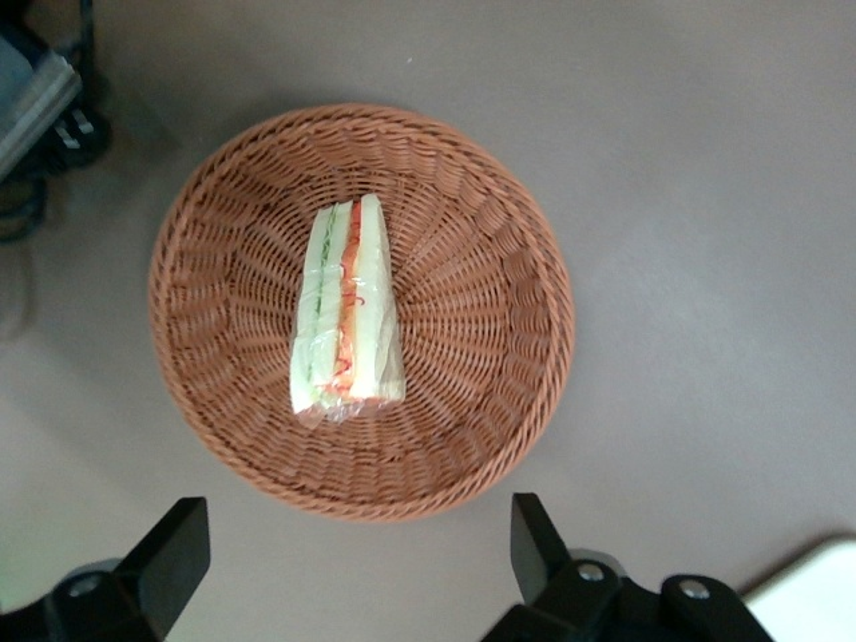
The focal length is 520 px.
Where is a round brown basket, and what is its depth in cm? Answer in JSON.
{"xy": [498, 228], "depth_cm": 35.0}
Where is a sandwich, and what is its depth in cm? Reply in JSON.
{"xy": [345, 312], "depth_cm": 31.1}
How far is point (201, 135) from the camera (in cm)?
38.2
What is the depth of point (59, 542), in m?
0.479
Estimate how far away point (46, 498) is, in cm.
46.9
